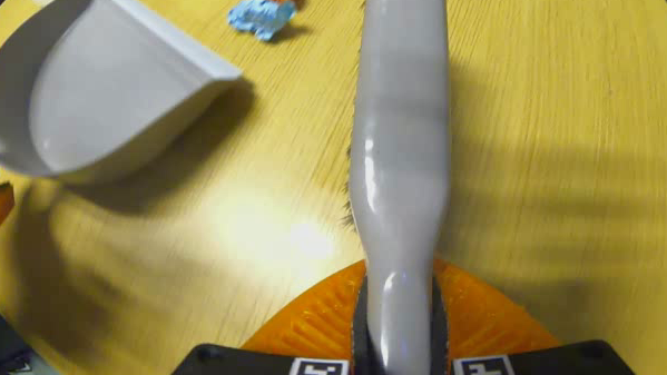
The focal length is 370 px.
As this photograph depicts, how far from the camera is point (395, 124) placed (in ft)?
0.334

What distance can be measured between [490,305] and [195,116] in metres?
0.191

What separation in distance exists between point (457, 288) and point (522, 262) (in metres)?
0.079

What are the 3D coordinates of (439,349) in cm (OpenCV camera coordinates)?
(2.6, 5.0, 8.5)

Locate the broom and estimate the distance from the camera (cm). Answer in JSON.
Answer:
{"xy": [400, 108], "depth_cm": 10.2}

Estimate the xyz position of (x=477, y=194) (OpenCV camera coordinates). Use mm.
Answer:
(74, 5, 181)

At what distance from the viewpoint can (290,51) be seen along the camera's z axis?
0.727ft

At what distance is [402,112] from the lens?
0.336 feet

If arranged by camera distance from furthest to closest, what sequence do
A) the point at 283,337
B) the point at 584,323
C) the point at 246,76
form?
the point at 246,76 > the point at 584,323 > the point at 283,337

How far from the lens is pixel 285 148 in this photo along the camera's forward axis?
0.663 feet

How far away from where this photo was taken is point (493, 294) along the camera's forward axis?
0.107 m

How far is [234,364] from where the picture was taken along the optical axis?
0.252 ft

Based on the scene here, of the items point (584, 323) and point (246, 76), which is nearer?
point (584, 323)

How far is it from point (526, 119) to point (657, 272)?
0.141 meters

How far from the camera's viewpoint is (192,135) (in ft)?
0.699

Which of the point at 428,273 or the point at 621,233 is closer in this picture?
the point at 428,273

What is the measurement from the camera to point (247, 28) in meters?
0.228

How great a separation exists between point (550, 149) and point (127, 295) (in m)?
0.269
